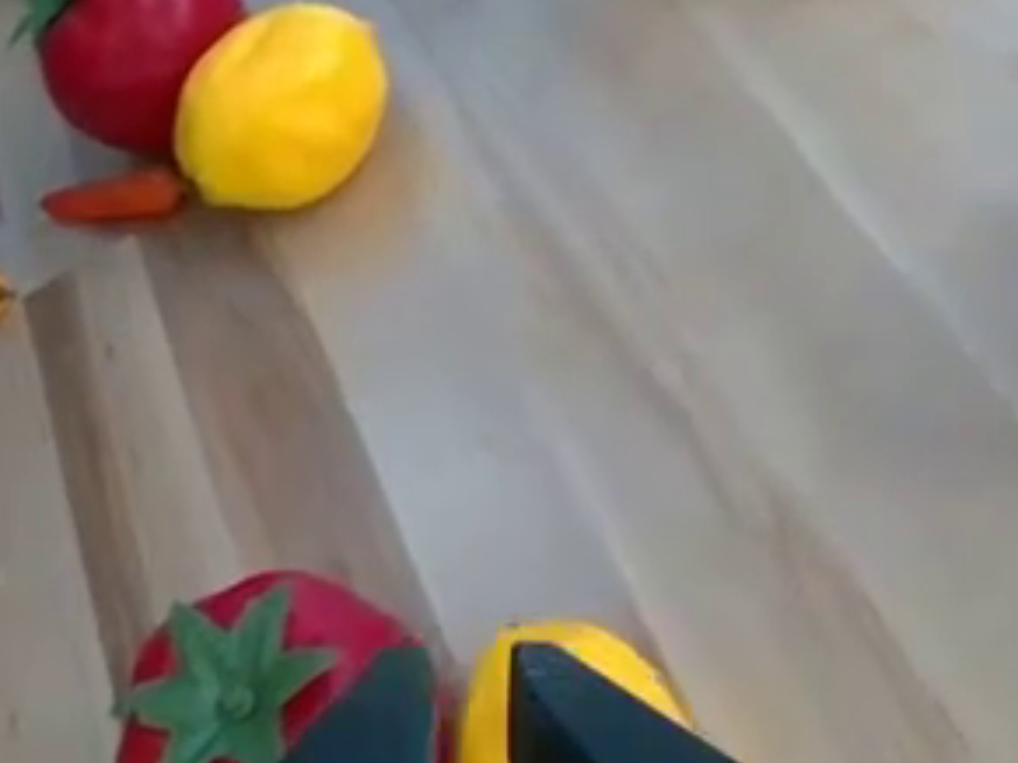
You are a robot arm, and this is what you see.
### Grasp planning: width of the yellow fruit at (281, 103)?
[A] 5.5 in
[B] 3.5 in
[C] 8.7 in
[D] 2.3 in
D

